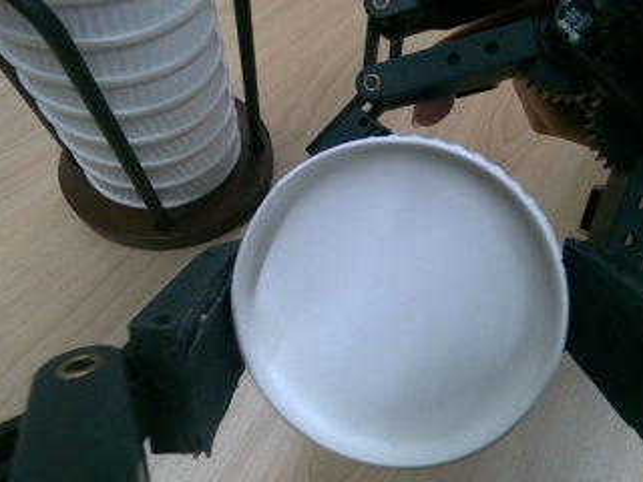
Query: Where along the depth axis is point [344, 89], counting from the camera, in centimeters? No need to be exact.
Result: Estimated at 29 centimeters.
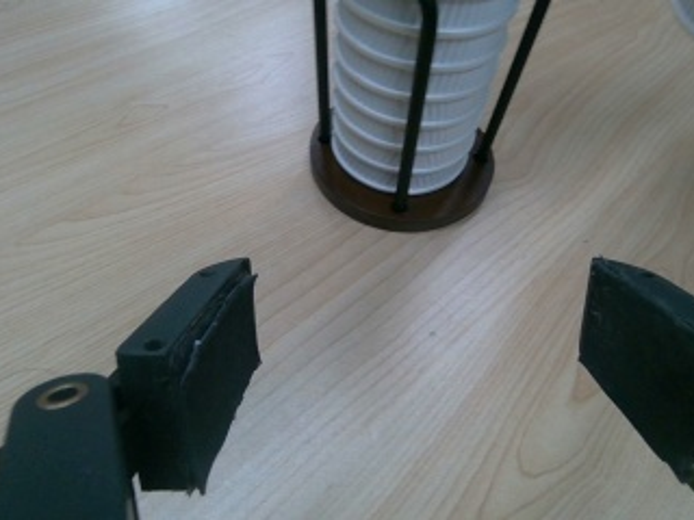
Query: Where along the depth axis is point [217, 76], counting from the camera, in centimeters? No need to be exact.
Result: Estimated at 32 centimeters.
